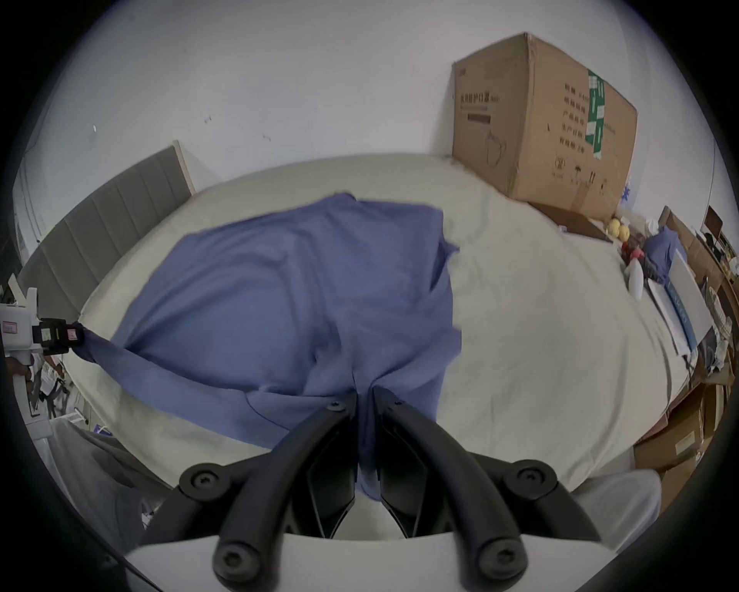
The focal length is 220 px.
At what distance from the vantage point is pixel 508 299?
0.833 ft

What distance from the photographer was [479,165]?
2.217ft

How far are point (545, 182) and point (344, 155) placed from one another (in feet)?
2.59

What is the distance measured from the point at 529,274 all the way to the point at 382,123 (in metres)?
0.97

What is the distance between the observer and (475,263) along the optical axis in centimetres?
30.3

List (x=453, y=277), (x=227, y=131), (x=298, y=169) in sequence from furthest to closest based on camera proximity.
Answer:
(x=227, y=131) > (x=298, y=169) > (x=453, y=277)

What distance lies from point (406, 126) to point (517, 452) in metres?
1.18

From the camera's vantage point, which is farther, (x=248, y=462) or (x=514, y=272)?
(x=514, y=272)

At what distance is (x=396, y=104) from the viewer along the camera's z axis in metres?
0.75

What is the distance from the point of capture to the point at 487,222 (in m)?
0.39

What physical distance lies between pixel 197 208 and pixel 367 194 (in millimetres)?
653

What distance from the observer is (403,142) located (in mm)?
890

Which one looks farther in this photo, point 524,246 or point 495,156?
point 495,156

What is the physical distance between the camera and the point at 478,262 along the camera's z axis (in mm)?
304

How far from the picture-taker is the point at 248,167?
0.95 meters

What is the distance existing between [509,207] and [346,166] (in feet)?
1.76

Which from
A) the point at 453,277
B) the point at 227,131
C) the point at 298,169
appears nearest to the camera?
the point at 453,277

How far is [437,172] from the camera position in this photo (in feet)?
1.97

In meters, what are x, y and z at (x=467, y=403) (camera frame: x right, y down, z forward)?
(0.092, 0.100, 0.176)

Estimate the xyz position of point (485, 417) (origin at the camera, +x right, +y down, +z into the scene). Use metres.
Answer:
(0.107, 0.111, 0.164)

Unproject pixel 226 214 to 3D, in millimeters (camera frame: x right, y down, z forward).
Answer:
(-396, -225, 494)

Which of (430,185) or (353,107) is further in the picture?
(353,107)

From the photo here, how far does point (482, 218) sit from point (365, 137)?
32.10 inches
